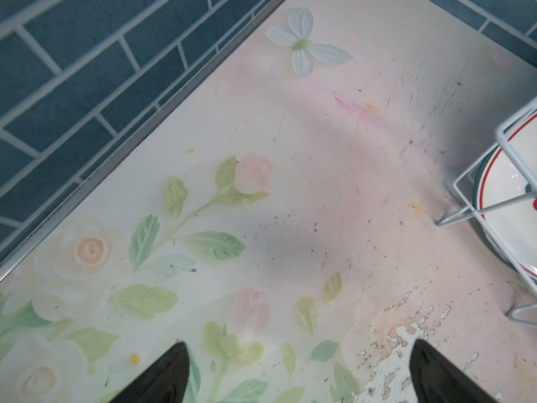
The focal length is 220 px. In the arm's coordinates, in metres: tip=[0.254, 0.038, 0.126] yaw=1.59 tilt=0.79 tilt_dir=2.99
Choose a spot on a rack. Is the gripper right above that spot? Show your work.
Rack: at (459, 214)
Spot straight below the gripper: (273, 321)
Offset right in the picture ~ 0.216 m
Offset up in the picture ~ 0.105 m
Picture right, in the arm's axes = (cos(yaw), sin(yaw)) = (cos(1.59), sin(1.59)) = (-0.019, 1.000)
Picture up, in the arm's axes = (-sin(yaw), cos(yaw)) = (-1.000, -0.019)
Move = offset right * picture right + offset up * picture up = 0.216 * (-0.019, 1.000) + 0.105 * (-1.000, -0.019) = (-0.109, 0.214) m
Goal = tip + move = (0.254, 0.038) + (-0.109, 0.214) = (0.145, 0.252) m
Length of the move = sqrt((-0.109)**2 + 0.214**2) = 0.240 m
Lined up (within 0.02 m)? 0.240 >= 0.02, so no
